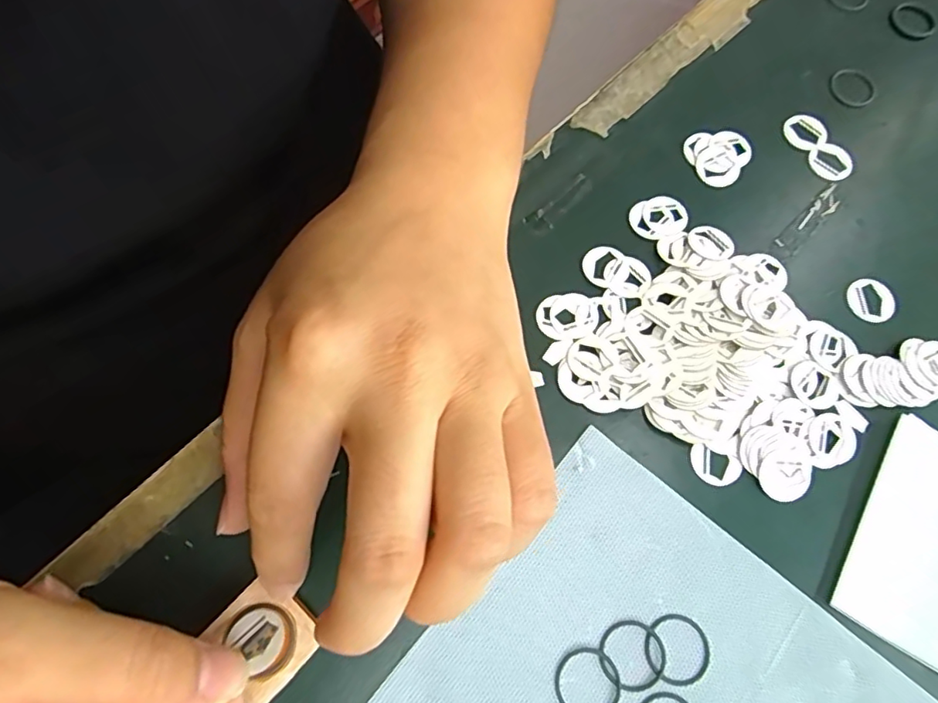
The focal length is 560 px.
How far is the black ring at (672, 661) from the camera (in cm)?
17.9
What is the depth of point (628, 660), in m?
0.177
